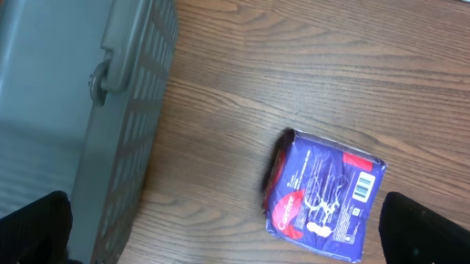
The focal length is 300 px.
the purple packet @ (327, 176) left or right of hand ... right
estimated depth of the purple packet @ (327, 176) ... 14 inches
the basket @ (40, 131) lateral side ... left
end effector to the basket @ (40, 131) axial ... 11 inches
